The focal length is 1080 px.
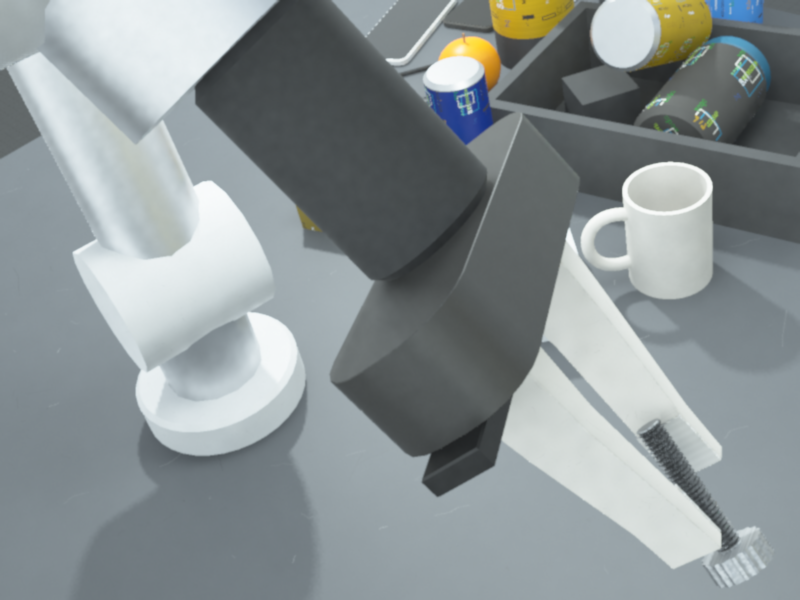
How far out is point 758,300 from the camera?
2.744 feet

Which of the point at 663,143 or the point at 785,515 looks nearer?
the point at 785,515

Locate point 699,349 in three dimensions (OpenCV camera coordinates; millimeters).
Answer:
(225, 37, 810)

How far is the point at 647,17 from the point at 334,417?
42.9 cm

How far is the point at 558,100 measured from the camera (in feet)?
3.567

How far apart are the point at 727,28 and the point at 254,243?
520 mm

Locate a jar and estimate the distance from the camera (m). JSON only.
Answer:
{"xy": [711, 92], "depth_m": 0.922}

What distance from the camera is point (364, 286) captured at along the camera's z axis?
943 mm

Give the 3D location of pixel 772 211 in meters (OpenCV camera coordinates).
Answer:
(0.300, -0.071, 0.870)

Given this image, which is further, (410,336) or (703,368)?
(703,368)

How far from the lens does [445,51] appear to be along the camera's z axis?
1.113 m

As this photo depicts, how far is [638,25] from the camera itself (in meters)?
0.922

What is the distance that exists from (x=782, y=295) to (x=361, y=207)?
0.655m

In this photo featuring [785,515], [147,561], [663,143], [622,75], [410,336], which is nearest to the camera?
[410,336]

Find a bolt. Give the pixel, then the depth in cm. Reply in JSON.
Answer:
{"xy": [736, 547], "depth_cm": 30.4}

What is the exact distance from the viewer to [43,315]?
1.003 meters

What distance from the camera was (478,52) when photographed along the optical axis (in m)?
1.097

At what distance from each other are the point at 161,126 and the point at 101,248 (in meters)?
0.095

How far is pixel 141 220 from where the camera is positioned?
725 millimetres
